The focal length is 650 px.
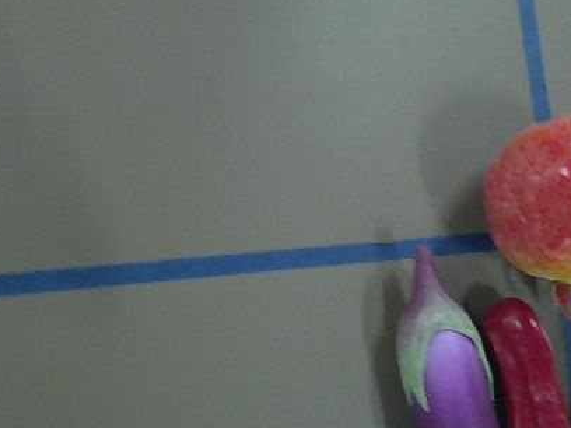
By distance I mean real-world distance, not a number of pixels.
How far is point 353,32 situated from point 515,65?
93mm

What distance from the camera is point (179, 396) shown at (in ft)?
0.983

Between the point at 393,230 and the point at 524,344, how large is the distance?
0.274 feet

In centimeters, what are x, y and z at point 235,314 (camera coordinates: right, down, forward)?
(-2.4, 4.8, 31.1)

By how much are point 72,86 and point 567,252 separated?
0.788ft

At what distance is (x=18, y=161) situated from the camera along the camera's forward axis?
0.299 m

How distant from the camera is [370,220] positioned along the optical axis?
1.088 feet

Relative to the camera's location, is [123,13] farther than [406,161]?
No

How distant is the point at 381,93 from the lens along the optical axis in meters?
0.342

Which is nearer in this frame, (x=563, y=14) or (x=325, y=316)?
(x=325, y=316)

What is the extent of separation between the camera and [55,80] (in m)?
0.307

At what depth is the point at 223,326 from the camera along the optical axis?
1.012 feet

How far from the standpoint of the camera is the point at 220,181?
318 mm

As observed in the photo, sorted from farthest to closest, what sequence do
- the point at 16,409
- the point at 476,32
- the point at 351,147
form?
1. the point at 476,32
2. the point at 351,147
3. the point at 16,409

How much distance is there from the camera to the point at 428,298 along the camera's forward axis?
0.317 meters

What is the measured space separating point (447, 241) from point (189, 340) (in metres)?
0.141

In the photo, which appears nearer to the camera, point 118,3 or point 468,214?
point 118,3

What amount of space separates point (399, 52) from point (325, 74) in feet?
0.142

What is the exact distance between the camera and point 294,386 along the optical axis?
31.2 centimetres

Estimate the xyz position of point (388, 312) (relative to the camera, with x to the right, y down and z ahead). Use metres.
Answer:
(0.052, 0.050, 0.327)

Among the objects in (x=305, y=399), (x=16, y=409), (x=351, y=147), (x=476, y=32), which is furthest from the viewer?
(x=476, y=32)

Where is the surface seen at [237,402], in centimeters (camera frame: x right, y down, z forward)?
(-2.3, 9.0, 30.5)

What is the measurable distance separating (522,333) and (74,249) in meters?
0.217
